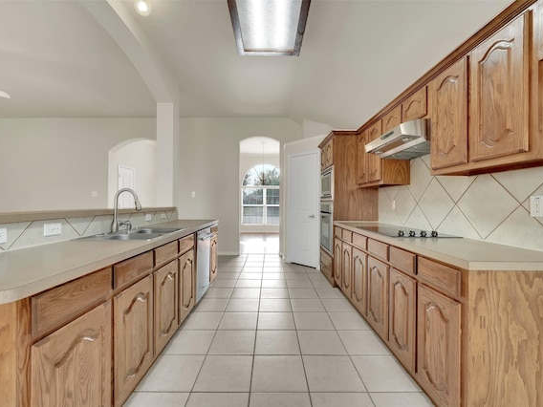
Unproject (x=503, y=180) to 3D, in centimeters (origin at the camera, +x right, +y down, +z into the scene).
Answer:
(144, -14, 163)

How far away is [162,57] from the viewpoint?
345cm

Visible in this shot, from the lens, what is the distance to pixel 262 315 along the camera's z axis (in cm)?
259

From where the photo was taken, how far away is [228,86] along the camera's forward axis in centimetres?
413

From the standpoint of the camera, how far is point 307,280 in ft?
12.4

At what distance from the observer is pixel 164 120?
3881 millimetres

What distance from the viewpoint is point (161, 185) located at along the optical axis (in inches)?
152

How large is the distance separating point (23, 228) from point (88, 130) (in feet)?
17.8

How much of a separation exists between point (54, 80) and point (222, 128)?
9.17 ft

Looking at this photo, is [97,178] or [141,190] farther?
[141,190]

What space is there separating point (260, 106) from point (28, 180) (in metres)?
5.32

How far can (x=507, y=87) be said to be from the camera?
128 centimetres

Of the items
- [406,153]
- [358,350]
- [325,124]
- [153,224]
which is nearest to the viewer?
[358,350]

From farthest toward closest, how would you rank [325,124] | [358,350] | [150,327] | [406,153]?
[325,124] > [406,153] > [358,350] > [150,327]

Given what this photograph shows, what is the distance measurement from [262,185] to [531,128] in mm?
9078

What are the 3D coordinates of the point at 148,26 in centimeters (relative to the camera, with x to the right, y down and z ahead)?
(-133, -191, 284)

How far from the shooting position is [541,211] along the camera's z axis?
4.59ft

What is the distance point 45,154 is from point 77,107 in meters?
1.49

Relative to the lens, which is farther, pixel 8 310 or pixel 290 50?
pixel 290 50

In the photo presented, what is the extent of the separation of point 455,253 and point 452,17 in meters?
1.65

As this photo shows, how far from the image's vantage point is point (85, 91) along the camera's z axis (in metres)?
4.48

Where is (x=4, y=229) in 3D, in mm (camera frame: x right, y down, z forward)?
(-1342, 132, 1322)

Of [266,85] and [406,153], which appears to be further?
[266,85]
